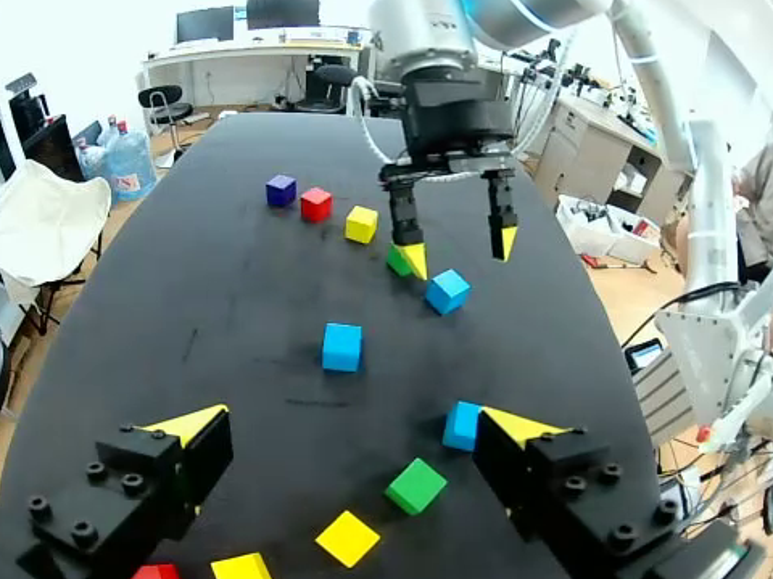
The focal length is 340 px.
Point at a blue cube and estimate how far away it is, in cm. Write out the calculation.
Location: (342, 344)
Endpoints: (342, 324), (342, 370)
Size in pixels = 370 - 324 = 46 px
Physical size: about 4.0 cm
Depth = focal length * physical size / size in pixels = 340 * 4.0 / 46 = 29.6 cm
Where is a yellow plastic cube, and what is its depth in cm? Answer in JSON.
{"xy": [363, 221], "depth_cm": 39.4}
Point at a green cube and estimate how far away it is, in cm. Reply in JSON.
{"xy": [417, 486], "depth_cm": 20.4}
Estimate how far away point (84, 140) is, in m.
1.41
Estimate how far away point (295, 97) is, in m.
2.78
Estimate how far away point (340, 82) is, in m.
1.88
